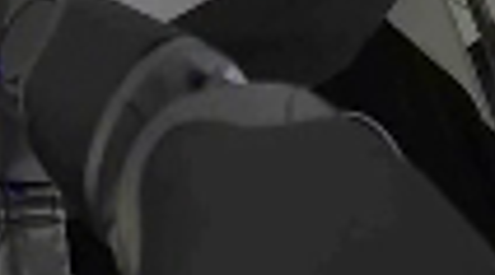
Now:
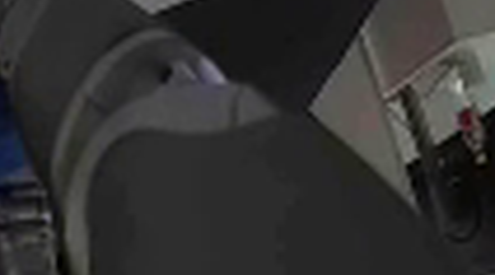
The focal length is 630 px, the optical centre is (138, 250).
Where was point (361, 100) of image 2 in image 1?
[426, 0]
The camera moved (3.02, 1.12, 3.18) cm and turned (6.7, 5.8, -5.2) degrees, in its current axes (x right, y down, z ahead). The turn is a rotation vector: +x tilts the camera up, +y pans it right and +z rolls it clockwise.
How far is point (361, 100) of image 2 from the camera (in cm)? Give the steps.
In image 1: (426, 0)
Lens distortion: too large to triangulate
Depth ≈ 153.3 cm
